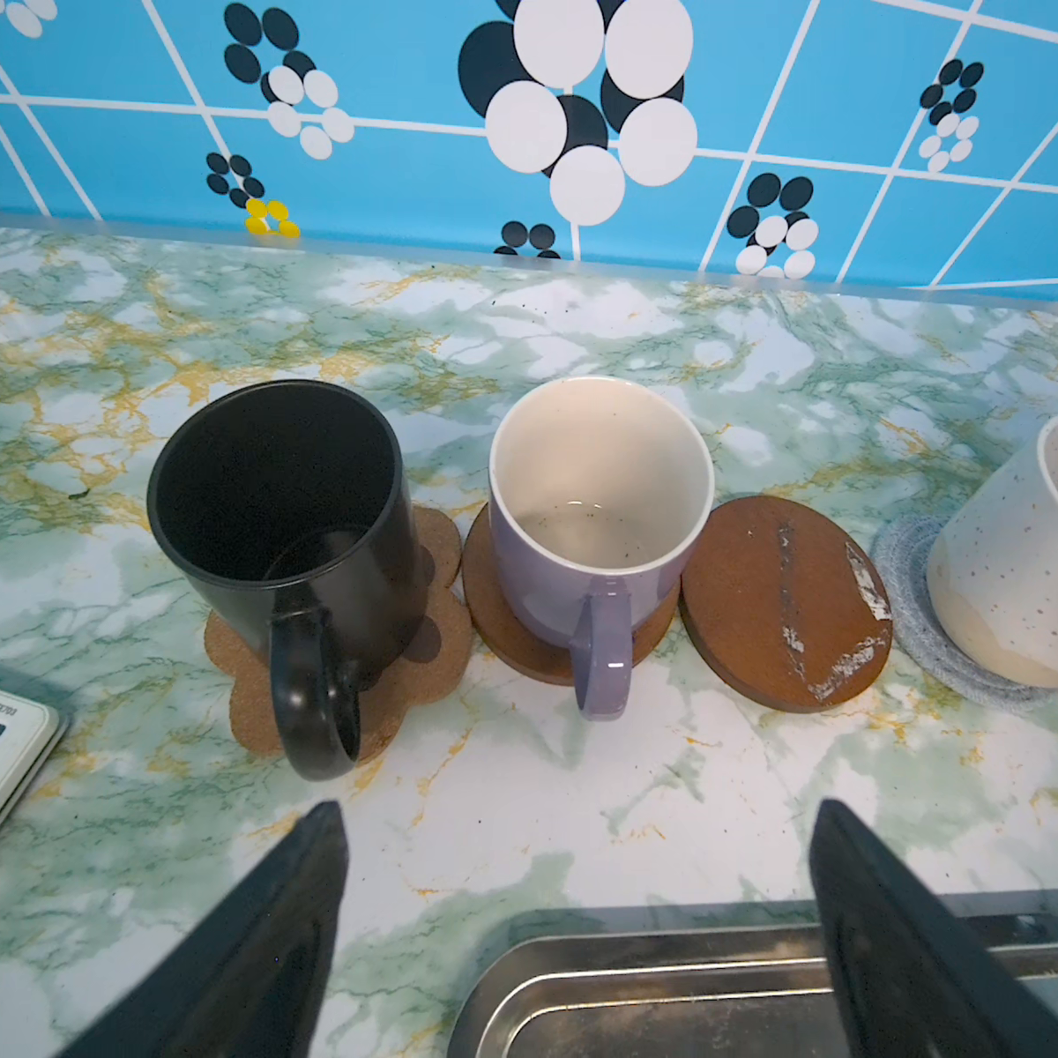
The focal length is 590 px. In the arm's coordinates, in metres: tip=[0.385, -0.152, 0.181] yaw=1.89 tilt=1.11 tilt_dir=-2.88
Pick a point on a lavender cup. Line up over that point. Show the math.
Lavender cup: pixel (600, 457)
Spot straight below the gripper: (518, 909)
Gap right in the picture ~ 0.027 m
Gap up in the picture ~ 0.163 m
Picture right, in the arm's axes = (cos(yaw), sin(yaw)) = (cos(1.89), sin(1.89)) = (-0.314, 0.949)
Picture up, in the arm's axes = (-sin(yaw), cos(yaw)) = (-0.949, -0.314)
Move = gap right * picture right + gap up * picture up = 0.027 * (-0.314, 0.949) + 0.163 * (-0.949, -0.314) = (-0.163, -0.026) m
Target = tip + move = (0.385, -0.152) + (-0.163, -0.026) = (0.222, -0.178) m
Length of the move = sqrt((-0.163)**2 + (-0.026)**2) = 0.165 m
Already lined up (within 0.02 m)? 0.165 >= 0.02, so no
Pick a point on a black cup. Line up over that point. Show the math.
Black cup: pixel (283, 519)
Spot straight below the gripper: (518, 909)
Gap right in the picture ~ -0.112 m
Gap up in the picture ~ 0.132 m
Picture right, in the arm's axes = (cos(yaw), sin(yaw)) = (cos(1.89), sin(1.89)) = (-0.314, 0.949)
Picture up, in the arm's axes = (-sin(yaw), cos(yaw)) = (-0.949, -0.314)
Move = gap right * picture right + gap up * picture up = -0.112 * (-0.314, 0.949) + 0.132 * (-0.949, -0.314) = (-0.090, -0.148) m
Target = tip + move = (0.385, -0.152) + (-0.090, -0.148) = (0.295, -0.300) m
Length of the move = sqrt((-0.090)**2 + (-0.148)**2) = 0.173 m
Already lined up (within 0.02 m)? 0.173 >= 0.02, so no
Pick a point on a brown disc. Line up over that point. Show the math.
Brown disc: pixel (782, 589)
Spot straight below the gripper: (518, 909)
Gap right in the picture ~ 0.128 m
Gap up in the picture ~ 0.128 m
Picture right, in the arm's axes = (cos(yaw), sin(yaw)) = (cos(1.89), sin(1.89)) = (-0.314, 0.949)
Picture up, in the arm's axes = (-sin(yaw), cos(yaw)) = (-0.949, -0.314)
Move = gap right * picture right + gap up * picture up = 0.128 * (-0.314, 0.949) + 0.128 * (-0.949, -0.314) = (-0.162, 0.081) m
Target = tip + move = (0.385, -0.152) + (-0.162, 0.081) = (0.223, -0.071) m
Length of the move = sqrt((-0.162)**2 + 0.081**2) = 0.181 m
Already lined up (within 0.02 m)? 0.181 >= 0.02, so no
